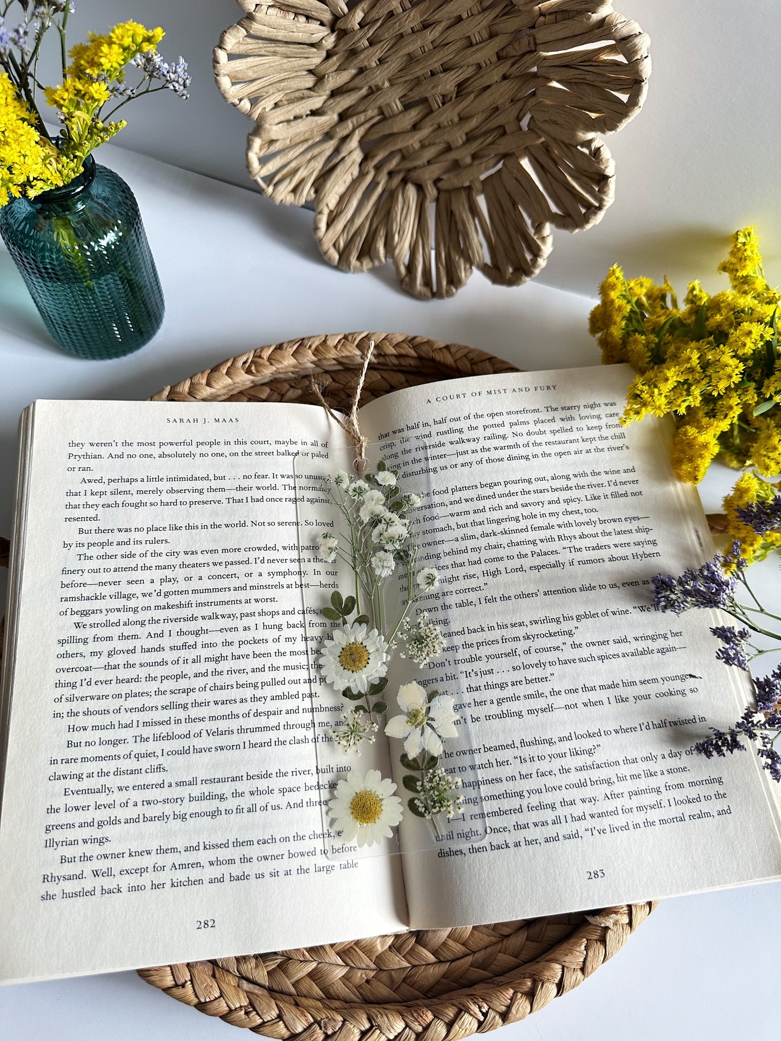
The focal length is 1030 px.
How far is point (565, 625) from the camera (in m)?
0.40
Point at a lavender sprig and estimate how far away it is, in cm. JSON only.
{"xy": [701, 584], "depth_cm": 40.1}
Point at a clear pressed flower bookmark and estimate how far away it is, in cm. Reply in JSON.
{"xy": [381, 659], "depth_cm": 39.3}
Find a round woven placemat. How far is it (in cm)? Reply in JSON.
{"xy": [394, 962], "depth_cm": 39.3}
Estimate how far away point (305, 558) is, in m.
0.41
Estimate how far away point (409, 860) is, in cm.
38.0
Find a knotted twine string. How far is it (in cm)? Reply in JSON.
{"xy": [353, 412], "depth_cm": 42.9}
